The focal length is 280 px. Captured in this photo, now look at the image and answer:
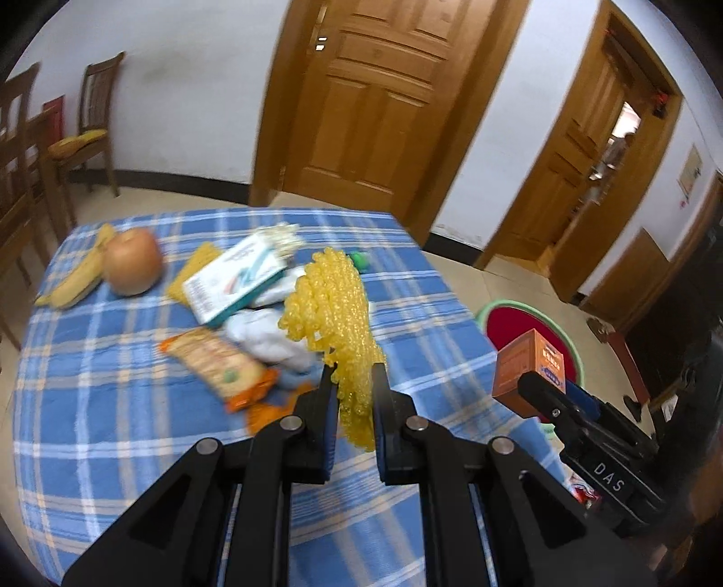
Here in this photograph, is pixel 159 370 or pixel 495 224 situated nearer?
pixel 159 370

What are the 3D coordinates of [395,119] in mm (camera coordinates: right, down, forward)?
(191, -932, 1213)

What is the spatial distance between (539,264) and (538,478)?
98.61 inches

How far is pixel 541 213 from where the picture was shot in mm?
1623

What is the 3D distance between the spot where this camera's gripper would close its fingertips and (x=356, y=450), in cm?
10.8

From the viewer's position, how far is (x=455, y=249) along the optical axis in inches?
59.01

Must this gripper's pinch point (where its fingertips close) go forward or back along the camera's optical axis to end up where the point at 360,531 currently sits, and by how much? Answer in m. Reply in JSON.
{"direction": "forward", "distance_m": 0.019}

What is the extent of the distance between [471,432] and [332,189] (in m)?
1.53

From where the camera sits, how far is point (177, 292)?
0.23 metres

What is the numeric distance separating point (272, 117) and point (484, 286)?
1.42m

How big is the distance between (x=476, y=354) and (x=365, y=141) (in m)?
1.37

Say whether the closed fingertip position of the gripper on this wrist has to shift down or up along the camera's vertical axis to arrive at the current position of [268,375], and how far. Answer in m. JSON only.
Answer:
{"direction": "down", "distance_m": 0.023}

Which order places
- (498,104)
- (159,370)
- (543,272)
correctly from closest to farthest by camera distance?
(159,370) < (498,104) < (543,272)

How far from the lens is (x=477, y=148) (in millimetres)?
1082

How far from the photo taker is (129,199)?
1.15 metres

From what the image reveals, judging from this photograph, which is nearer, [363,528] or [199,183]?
[363,528]

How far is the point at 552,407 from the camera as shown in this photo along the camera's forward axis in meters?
0.12

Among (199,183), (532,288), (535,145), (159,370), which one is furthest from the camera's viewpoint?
(532,288)

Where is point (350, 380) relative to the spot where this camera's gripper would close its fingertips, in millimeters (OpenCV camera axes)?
(-3, -3, -26)

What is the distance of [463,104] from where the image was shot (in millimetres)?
999

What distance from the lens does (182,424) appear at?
166 mm

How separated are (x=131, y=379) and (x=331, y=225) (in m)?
0.34

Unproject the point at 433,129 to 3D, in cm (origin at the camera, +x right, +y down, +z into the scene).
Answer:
(39.5, -89.1, 122.1)

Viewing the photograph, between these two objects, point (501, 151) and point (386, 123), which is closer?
point (501, 151)

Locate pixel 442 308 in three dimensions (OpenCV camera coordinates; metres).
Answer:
(0.109, 0.011, 0.348)

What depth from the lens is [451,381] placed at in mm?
270

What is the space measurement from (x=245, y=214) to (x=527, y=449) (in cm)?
47.3
